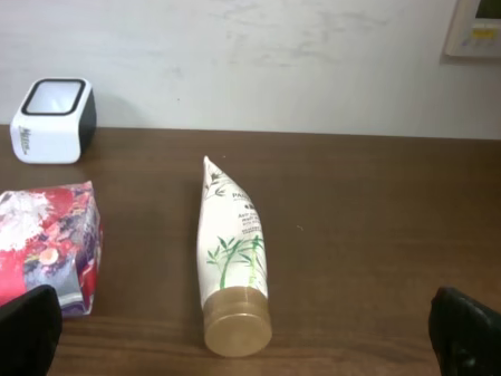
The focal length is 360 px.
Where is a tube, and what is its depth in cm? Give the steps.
Position in the image: (229, 243)
Opposite edges: (198, 259), (265, 253)
Apparent size = √((265 − 198)² + (259 − 253)²) = 67 px
Actual size ≈ 5.4 cm
Distance = focal length × actual size / apparent size = 360 × 5.4 / 67 = 29.0 cm
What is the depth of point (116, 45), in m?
0.564
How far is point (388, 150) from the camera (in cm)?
59.4
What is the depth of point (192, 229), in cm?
39.1
